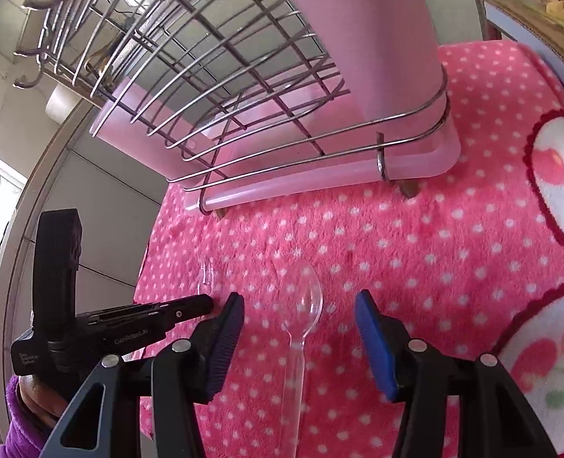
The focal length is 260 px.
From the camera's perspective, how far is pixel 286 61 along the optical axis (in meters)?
0.766

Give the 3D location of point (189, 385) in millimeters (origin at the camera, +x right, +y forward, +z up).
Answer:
(-29, 65, -48)

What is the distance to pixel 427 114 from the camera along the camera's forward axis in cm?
11.2

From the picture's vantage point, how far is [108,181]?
2.617 feet

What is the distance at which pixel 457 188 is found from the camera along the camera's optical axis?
139mm

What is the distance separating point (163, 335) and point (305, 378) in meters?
0.099

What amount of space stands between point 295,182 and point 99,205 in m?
0.893

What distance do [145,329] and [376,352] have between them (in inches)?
5.29

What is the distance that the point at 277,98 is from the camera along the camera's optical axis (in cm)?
12.4

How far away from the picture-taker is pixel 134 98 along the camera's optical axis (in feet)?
0.571

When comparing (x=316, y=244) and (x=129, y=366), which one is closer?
(x=129, y=366)

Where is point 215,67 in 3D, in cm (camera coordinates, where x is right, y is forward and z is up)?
(-25.9, 79.5, 59.9)

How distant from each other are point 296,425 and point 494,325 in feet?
0.461

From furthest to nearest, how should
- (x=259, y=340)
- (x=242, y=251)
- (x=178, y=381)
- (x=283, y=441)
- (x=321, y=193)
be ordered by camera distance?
(x=242, y=251) > (x=321, y=193) > (x=259, y=340) > (x=283, y=441) > (x=178, y=381)

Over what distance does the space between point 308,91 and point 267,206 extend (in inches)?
4.52

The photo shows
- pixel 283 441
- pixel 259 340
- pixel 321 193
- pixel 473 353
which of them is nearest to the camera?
pixel 473 353

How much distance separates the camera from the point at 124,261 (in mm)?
810

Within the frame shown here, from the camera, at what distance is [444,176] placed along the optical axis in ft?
0.485

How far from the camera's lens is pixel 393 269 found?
147 millimetres

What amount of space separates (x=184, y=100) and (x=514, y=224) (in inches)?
44.84

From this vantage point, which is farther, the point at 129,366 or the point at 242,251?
the point at 242,251

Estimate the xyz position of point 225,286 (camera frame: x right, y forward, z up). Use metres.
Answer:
(-0.051, 0.226, -0.052)

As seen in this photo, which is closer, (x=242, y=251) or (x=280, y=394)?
(x=280, y=394)
